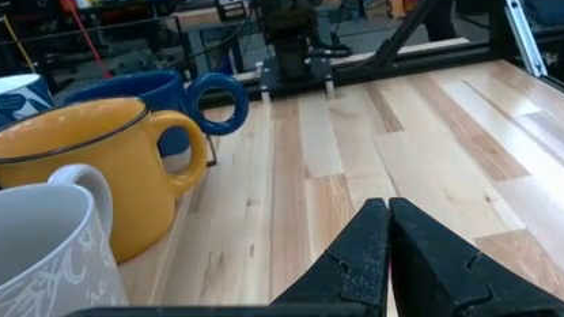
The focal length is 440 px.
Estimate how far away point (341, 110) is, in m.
0.668
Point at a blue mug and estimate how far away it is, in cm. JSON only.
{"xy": [165, 95], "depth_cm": 41.6}
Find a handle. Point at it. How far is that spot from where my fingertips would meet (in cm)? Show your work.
Where the fingertips would meet: pixel (385, 218), depth ≈ 11.0 cm
Handle: pixel (86, 173), depth ≈ 26.1 cm
Forward = object depth − fingertip depth = 26.1 − 11.0 = 15.1 cm
Right of the fingertips ≈ -16.5 cm
Down from the fingertips ≈ 0.0 cm
Distance = √(forward² + right² + down²) = √(15.1² + (-16.5)² + 0.0²) = 22.4 cm
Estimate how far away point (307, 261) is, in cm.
36.7
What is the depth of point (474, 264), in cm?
7.0
